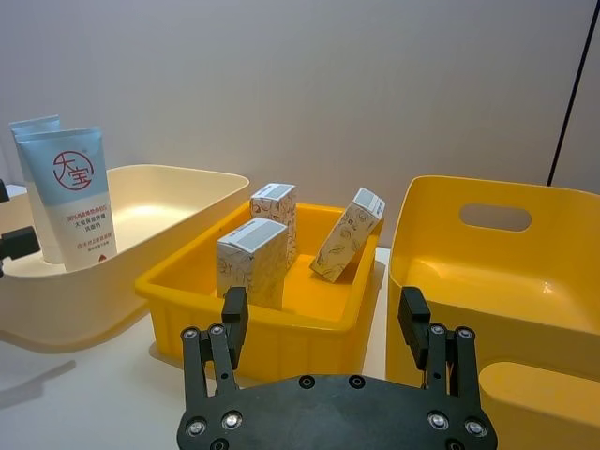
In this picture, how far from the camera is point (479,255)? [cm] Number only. 46
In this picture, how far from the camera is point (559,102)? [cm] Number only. 40
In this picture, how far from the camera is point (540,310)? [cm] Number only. 40
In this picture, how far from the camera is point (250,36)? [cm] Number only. 50
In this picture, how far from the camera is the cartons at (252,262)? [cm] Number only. 29
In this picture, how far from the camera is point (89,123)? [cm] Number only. 65
